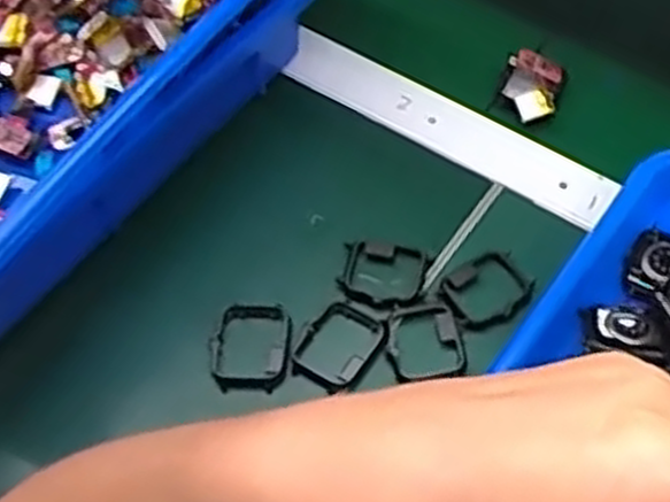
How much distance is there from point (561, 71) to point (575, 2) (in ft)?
3.905

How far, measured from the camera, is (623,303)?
44.8 centimetres

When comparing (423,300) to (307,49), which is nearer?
(423,300)

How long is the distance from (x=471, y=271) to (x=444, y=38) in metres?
1.214

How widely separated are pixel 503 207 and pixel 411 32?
1.106m

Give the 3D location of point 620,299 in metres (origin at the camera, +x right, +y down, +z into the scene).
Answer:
(0.144, 0.024, 0.449)

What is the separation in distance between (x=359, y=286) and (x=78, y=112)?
164 millimetres

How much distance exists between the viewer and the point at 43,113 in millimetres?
493

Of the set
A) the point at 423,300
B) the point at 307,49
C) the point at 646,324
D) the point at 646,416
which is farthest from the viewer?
the point at 307,49

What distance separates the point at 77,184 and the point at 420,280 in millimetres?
176

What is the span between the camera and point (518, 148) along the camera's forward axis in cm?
56.6

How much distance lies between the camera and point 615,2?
1676 mm

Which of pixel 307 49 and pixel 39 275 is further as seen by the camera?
pixel 307 49

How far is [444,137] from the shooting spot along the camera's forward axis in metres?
0.549

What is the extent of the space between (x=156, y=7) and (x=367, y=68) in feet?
0.441

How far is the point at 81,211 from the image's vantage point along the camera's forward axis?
18.52 inches

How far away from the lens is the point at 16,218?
429 mm

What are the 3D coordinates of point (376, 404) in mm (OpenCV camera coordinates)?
(11, 38, 228)

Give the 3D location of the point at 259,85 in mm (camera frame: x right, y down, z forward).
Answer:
(-43, -98, 557)

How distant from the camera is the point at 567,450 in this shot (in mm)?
184

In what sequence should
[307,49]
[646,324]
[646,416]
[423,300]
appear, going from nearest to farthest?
[646,416]
[646,324]
[423,300]
[307,49]

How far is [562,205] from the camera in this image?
515 mm

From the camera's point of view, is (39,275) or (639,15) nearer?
(39,275)
